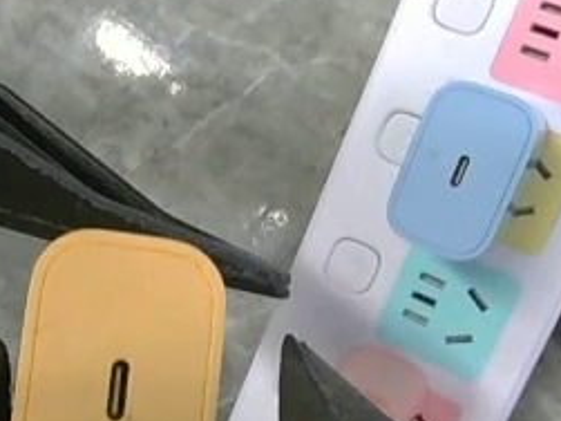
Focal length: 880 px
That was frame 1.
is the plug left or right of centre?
Right

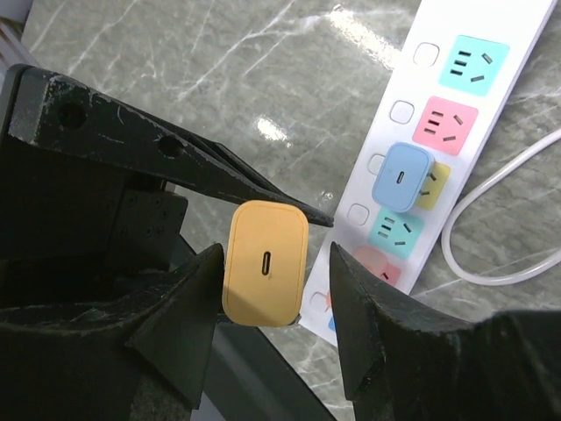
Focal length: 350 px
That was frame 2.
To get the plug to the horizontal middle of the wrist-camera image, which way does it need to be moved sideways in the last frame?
Left

